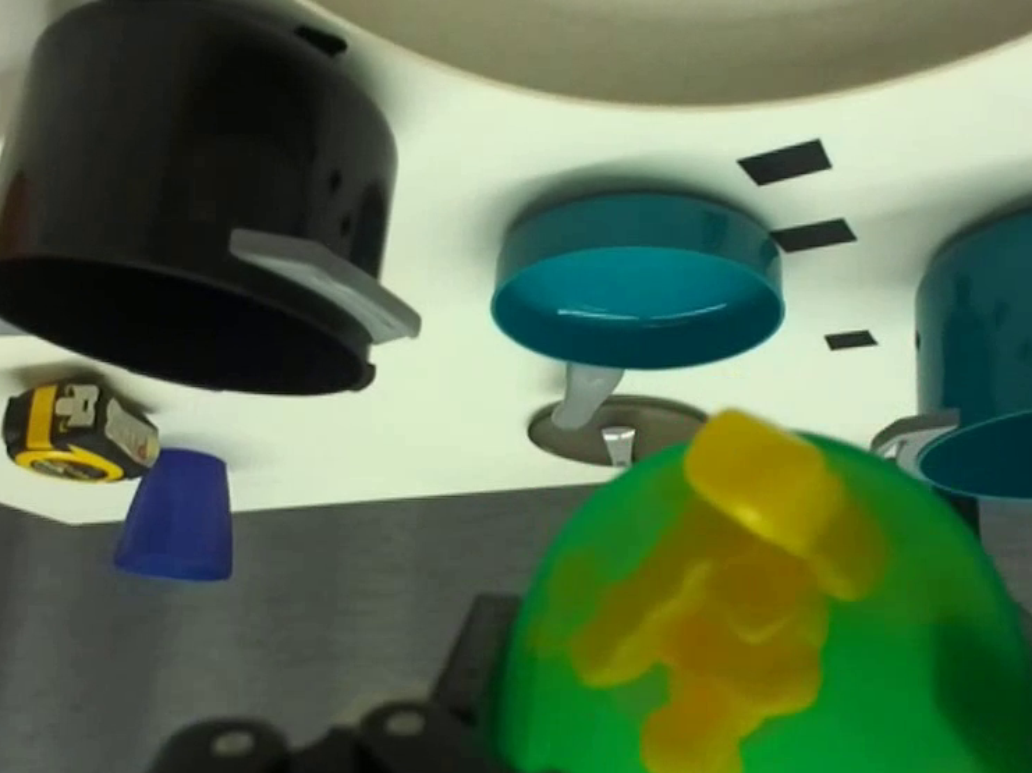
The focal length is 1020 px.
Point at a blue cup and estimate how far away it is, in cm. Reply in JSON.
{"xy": [172, 548], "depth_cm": 59.1}
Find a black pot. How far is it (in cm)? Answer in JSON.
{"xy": [190, 199], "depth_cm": 24.6}
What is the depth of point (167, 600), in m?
1.06
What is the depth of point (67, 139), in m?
0.25
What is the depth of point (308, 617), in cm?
101.2
